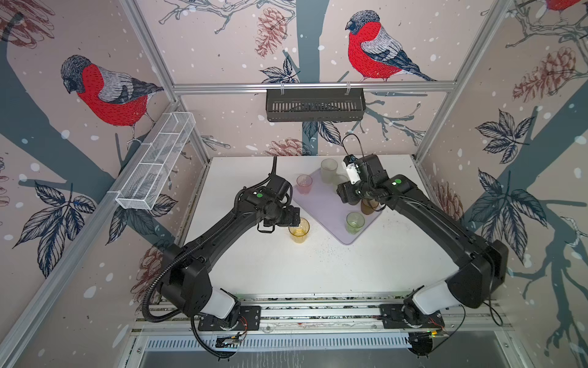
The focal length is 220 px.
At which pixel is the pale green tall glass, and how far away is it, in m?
(328, 165), 1.058 m
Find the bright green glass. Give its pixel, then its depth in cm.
(355, 221), 95.8 cm
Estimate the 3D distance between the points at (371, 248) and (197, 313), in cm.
67.2
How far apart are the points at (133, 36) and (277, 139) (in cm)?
67.5
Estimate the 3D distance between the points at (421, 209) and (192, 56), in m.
0.950
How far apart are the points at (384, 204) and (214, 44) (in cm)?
81.8
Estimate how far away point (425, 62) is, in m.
0.890
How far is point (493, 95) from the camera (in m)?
0.763
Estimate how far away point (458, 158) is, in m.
0.934
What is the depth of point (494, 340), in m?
0.717
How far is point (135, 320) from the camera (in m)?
0.749
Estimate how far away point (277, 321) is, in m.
0.745
